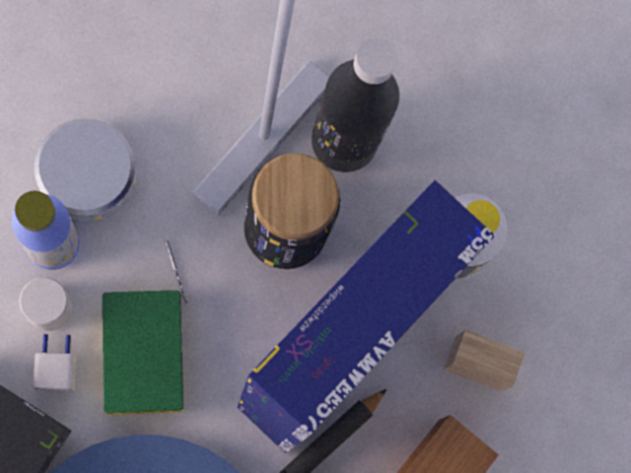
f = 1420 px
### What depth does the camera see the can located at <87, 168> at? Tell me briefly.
Close to 120.0 centimetres.

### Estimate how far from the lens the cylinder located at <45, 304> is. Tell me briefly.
The depth is 116.3 centimetres.

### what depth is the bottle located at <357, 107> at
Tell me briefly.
109.4 centimetres or so.

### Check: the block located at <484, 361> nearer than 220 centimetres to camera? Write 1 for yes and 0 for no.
1

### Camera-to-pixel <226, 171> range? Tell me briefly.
I'd say 123.3 centimetres.

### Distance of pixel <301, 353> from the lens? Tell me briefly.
It's about 93.6 centimetres away.

